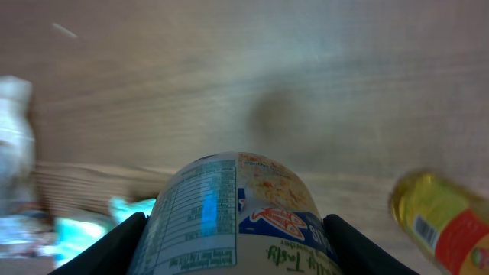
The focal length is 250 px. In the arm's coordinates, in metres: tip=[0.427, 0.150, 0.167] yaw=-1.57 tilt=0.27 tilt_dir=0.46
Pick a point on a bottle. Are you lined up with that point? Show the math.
Bottle: at (438, 210)
Spot straight below the gripper: (262, 139)
Offset right in the image ≈ 0.148 m
Offset up in the image ≈ -0.045 m
Image right, in the arm's axes = (cos(yaw), sin(yaw)) = (cos(-1.57), sin(-1.57)) = (0.001, -1.000)
Image up, in the arm's axes = (-sin(yaw), cos(yaw)) = (1.000, 0.001)
Move = offset right * image right + offset up * image up = 0.148 * (0.001, -1.000) + (-0.045) * (1.000, 0.001) = (-0.045, -0.148) m
New position = tip + move = (0.427, 0.150) + (-0.045, -0.148) = (0.382, 0.002) m
Distance to move = sqrt((-0.045)^2 + (-0.148)^2) = 0.155 m
Lined up (within 0.02 m)? 0.155 >= 0.02, so no
